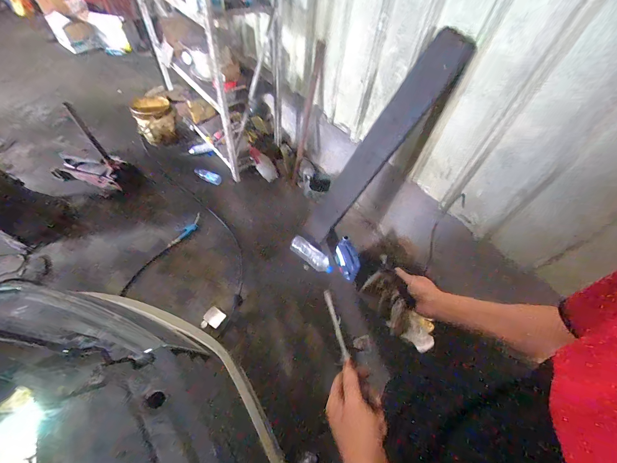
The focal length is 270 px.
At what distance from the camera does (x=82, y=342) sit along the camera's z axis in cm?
54.5

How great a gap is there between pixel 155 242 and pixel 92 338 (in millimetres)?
1360

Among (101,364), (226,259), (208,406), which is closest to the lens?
(101,364)

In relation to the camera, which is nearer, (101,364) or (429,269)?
(101,364)

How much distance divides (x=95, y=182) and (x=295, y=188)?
1.36 m

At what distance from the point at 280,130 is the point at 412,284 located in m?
1.83

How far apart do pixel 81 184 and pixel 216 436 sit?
200.6cm

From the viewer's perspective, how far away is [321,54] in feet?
5.18

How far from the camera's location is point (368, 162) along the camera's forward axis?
59.03 inches

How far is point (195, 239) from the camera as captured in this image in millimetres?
1799

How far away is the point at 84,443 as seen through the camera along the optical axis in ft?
1.48

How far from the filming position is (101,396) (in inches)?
19.51

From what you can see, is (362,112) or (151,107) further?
(151,107)

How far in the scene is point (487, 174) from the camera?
1.11 meters

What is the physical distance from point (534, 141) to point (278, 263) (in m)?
1.31

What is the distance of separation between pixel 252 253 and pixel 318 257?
16.59 inches

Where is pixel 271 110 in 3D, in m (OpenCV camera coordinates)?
(-0.277, -0.917, 2.017)

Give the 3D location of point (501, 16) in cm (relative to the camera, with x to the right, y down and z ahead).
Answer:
(60.9, -67.7, 84.1)

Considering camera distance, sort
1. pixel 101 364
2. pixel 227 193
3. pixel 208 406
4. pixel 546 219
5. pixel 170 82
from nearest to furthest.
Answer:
pixel 101 364 → pixel 208 406 → pixel 546 219 → pixel 227 193 → pixel 170 82

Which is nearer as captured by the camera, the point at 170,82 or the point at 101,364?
the point at 101,364

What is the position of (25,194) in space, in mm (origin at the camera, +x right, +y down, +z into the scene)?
(-1536, -200, 1455)

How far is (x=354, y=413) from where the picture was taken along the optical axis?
1.129 feet

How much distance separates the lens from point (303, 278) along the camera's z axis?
159.6 cm
